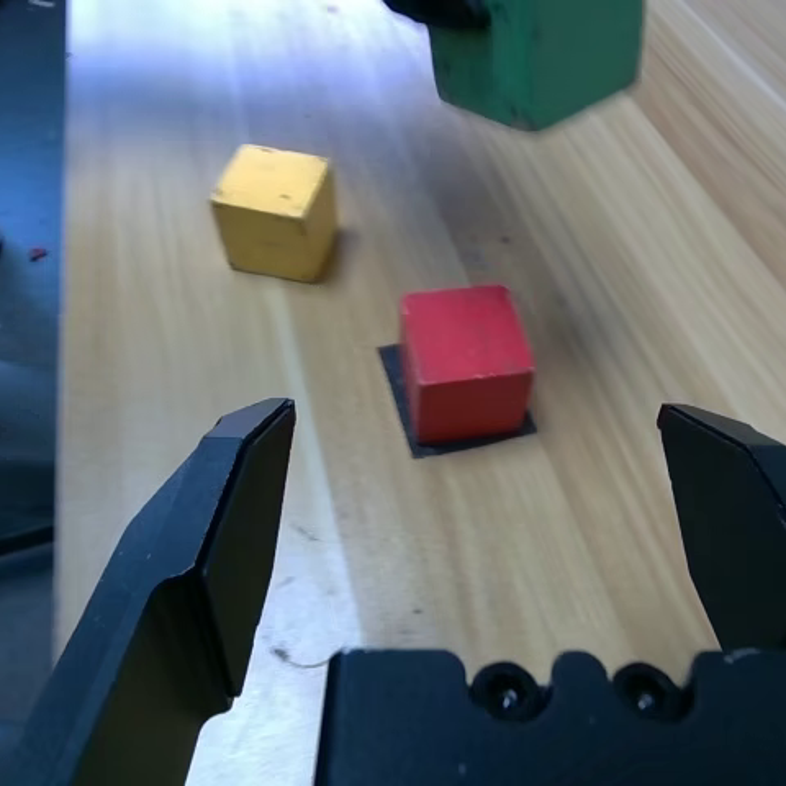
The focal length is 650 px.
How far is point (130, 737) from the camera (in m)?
0.068
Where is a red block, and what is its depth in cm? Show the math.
Location: (462, 343)
Edge pixels: (458, 289), (477, 436)
Size in the image = √((477 − 458)² + (436 − 289)²) = 148 px
Real size ≈ 5.3 cm
Depth = focal length × real size ÷ size in the image = 650 × 5.3 ÷ 148 = 23.3 cm
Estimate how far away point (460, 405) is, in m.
0.217
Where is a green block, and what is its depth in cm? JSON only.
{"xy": [547, 58], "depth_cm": 15.8}
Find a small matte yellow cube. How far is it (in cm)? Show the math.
Location: (274, 195)
Edge pixels: (263, 273), (284, 151)
Size in the image = √((284 − 263)² + (273 − 151)²) = 124 px
Real size ≈ 5.0 cm
Depth = focal length × real size ÷ size in the image = 650 × 5.0 ÷ 124 = 26.2 cm
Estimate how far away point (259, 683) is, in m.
0.188
